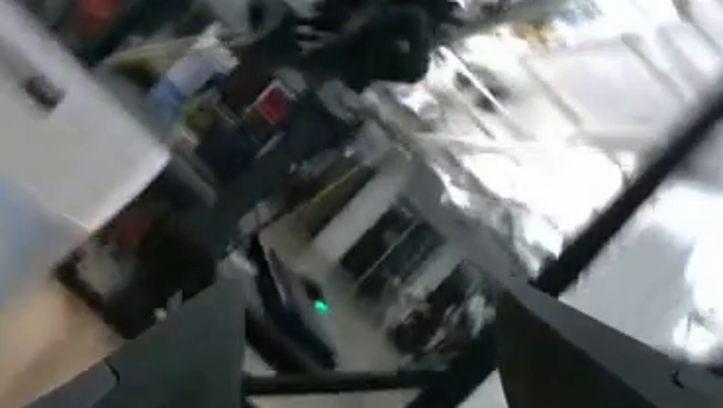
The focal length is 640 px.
1. Camera-to-spot at pixel 44,61 range?
Approximately 55.0 centimetres.
2. Camera-to-spot at pixel 461,138 range?
Approximately 473.3 centimetres.
3. Camera-to-spot at pixel 312,316 range?
Approximately 117.5 centimetres.
